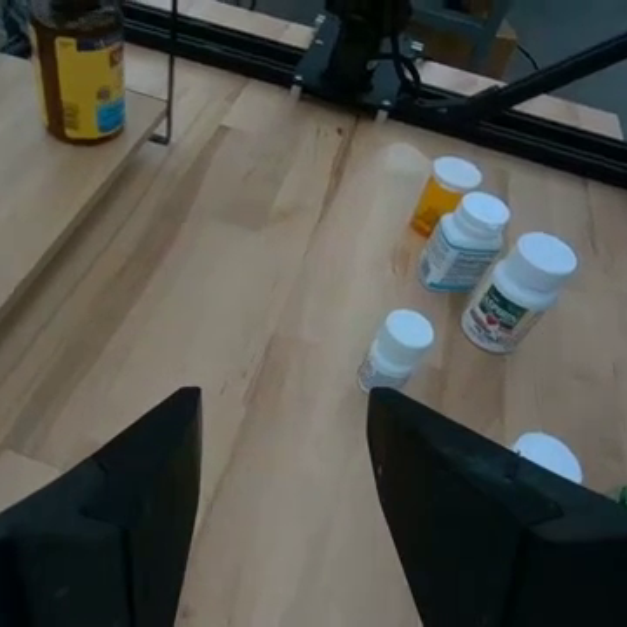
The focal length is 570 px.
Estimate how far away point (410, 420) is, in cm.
8.9
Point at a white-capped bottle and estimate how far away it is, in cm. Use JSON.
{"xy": [404, 338], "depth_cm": 38.0}
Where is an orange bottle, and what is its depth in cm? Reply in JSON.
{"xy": [455, 175], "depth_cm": 51.8}
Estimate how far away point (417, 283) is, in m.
0.52
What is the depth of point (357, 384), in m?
0.43
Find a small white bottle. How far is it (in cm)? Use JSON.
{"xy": [467, 241], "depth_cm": 46.7}
